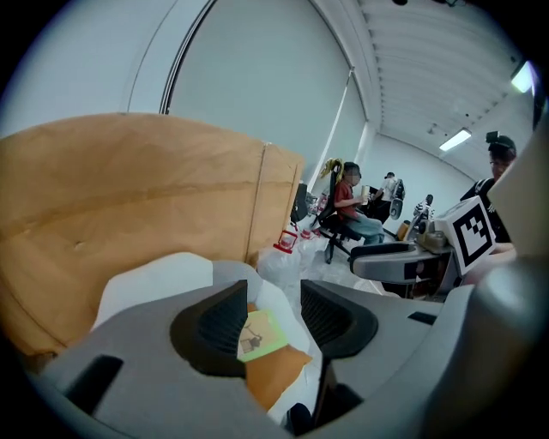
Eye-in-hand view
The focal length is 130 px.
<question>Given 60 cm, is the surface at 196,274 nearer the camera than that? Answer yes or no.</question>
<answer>Yes.</answer>
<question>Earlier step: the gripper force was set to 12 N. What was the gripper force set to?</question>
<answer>The gripper force was set to 12 N.</answer>
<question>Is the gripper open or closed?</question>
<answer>The gripper is open, with a gap between its two black fingers.</answer>
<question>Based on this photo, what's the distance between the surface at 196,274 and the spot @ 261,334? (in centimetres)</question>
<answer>approx 31.9 cm</answer>
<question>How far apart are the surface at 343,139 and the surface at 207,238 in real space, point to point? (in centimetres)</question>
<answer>Close to 223.9 cm.</answer>
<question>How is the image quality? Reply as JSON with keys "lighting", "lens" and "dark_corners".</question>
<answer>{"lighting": "bright indoor", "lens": "wide-angle with distortion", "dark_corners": true}</answer>
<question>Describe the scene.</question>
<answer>A wide-angle view looks past a gripper with black ribbed fingers, with a large brown, paper-like object on the left and a small greenish card-like item between the fingers. In the background, a person in a red top sits on a chair and other people stand further back in a white room. A white cube with a black square marker is on the right.</answer>
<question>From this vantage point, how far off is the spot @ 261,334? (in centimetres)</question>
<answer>It's roughly 35.3 cm from the lens.</answer>
